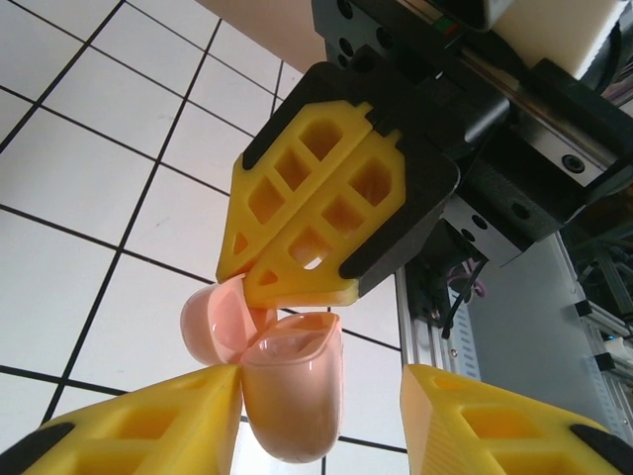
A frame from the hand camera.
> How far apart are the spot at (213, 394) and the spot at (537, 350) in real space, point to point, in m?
approx. 0.678m
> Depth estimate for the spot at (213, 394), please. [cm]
approx. 7.4cm
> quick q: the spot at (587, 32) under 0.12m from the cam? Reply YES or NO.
YES
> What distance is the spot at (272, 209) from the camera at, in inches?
approx. 4.7in
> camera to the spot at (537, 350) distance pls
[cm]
approx. 61.9cm
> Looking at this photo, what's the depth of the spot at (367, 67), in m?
approx. 0.109m
